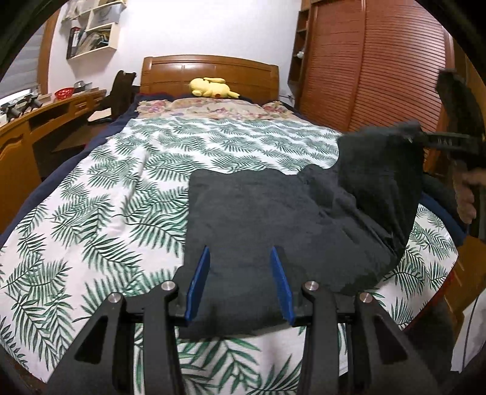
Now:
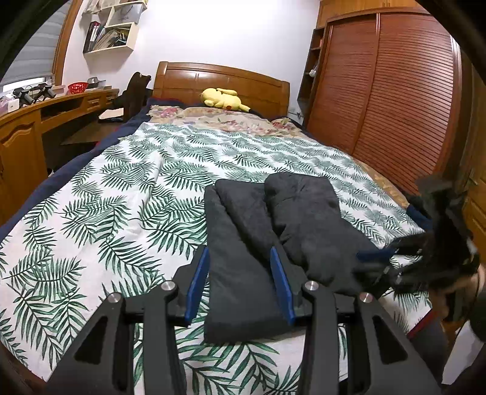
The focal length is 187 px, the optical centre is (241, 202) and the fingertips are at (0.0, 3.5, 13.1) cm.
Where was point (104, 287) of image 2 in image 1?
[87, 285]
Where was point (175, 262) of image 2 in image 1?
[155, 256]
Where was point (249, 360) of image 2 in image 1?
[227, 358]
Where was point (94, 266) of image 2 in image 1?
[78, 266]
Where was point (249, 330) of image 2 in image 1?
[235, 326]
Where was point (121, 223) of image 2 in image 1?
[105, 221]
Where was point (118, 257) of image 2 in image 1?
[100, 255]
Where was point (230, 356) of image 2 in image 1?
[206, 353]
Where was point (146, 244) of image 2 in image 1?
[128, 240]
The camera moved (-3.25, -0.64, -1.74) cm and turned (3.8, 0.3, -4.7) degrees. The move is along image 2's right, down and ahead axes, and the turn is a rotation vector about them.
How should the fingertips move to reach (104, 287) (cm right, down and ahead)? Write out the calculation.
Match in image 1: (87, 285)
Lens distortion: too large to triangulate
Estimated depth: about 16.6 cm
Right of the camera: about -17.0 cm
Down from the camera: about 10.5 cm
From the fingertips = (right, down, depth) - fingertips = (-17.0, 10.5, 16.6) - (0.0, 3.5, 13.1) = (-17.0, 7.0, 3.5) cm
Would the fingertips close on that exact spot? no
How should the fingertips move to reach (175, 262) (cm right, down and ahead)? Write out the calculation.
Match in image 1: (155, 256)
Lens distortion: too large to triangulate
Estimated depth: about 24.1 cm
Right of the camera: about -9.3 cm
Down from the camera: about 8.5 cm
From the fingertips = (right, down, depth) - fingertips = (-9.3, 8.5, 24.1) - (0.0, 3.5, 13.1) = (-9.3, 5.0, 11.0) cm
Would the fingertips close on that exact spot? no
